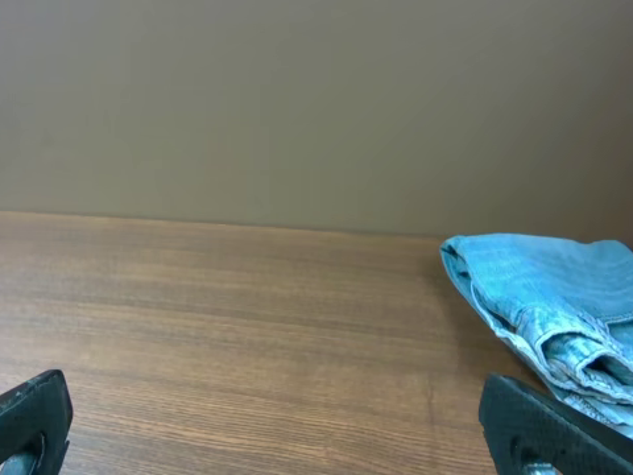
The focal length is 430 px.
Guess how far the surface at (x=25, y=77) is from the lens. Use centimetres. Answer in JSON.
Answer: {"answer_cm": 56.7}
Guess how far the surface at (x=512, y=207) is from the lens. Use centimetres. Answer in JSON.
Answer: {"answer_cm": 59.9}
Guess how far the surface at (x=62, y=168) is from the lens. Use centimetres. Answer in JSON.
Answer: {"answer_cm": 62.8}
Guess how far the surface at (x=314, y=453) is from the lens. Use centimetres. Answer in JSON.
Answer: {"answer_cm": 29.7}
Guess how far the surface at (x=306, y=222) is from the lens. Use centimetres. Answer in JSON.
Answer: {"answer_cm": 63.6}
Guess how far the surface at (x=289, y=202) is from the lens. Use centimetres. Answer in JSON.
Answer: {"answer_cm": 62.3}
